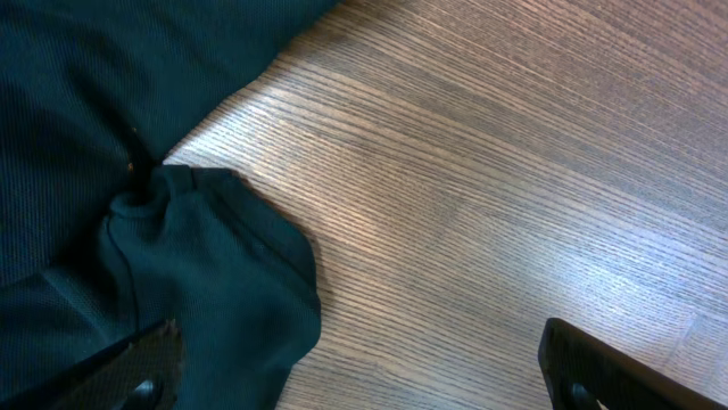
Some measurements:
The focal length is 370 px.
Q: By how much should the gripper move forward to bring its tips level with the dark garment near (120, 68)?
Options: 0.26 meters | 0.07 meters | 0.14 meters
A: 0.07 meters
Q: In the tool frame, what's the up-or-down component of the offset to the dark garment near (120, 68) from the tool axis?
Options: 0.06 meters up | 0.06 meters down
A: 0.06 meters up
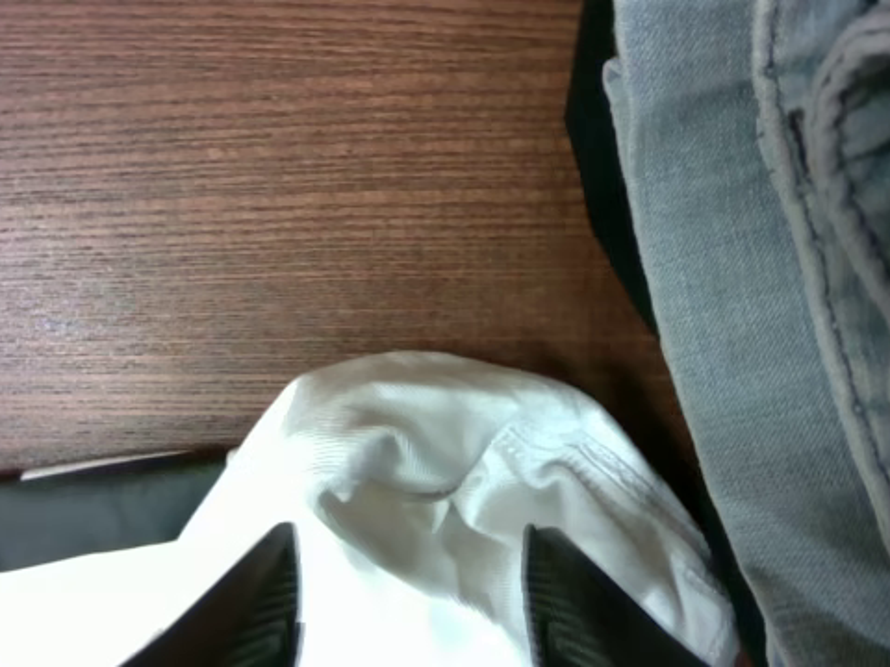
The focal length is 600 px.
Q: By how much should the gripper move forward to bring its tips level with the white fabric near (418, 451)?
Options: 0.03 meters | 0.06 meters
A: 0.03 meters
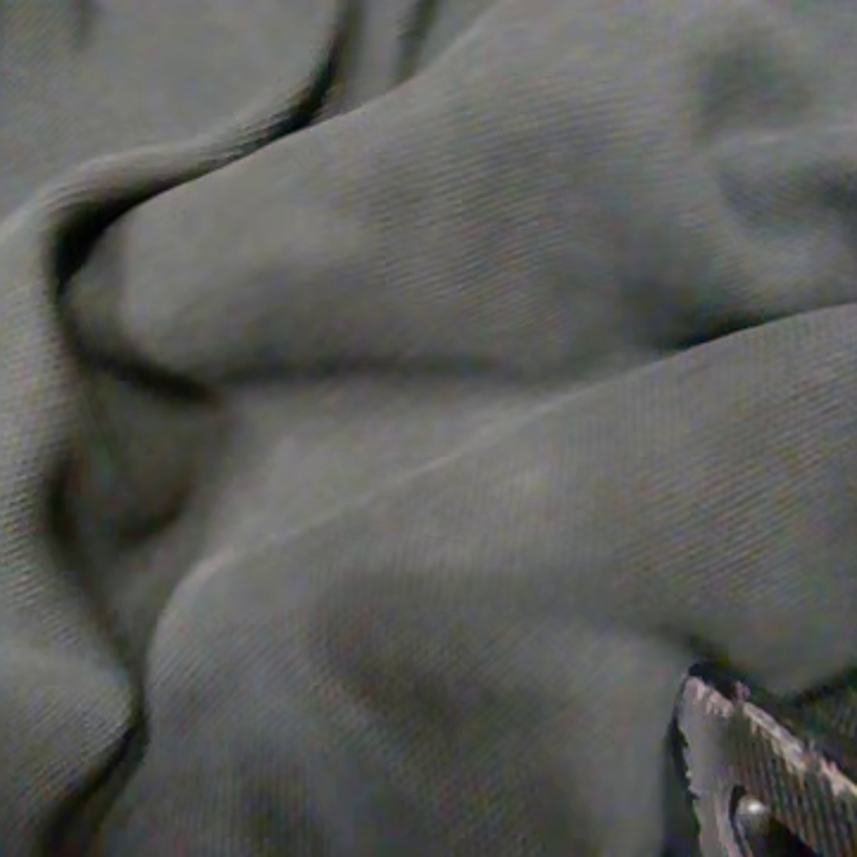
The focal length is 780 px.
Q: By how much should the gripper move forward to bring its tips level with the black garment near (313, 377)?
Options: 0.07 meters | 0.03 meters | 0.11 meters | 0.05 meters
A: 0.03 meters
